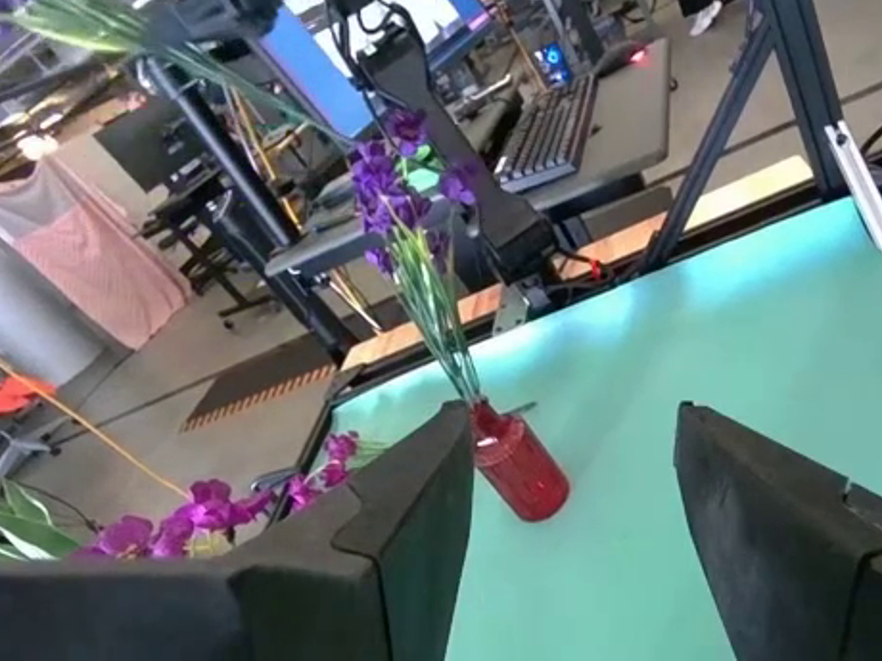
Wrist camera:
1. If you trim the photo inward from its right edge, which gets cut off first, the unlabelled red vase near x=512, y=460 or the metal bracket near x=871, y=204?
the metal bracket
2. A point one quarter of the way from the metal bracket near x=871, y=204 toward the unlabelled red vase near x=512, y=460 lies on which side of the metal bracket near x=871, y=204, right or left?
left
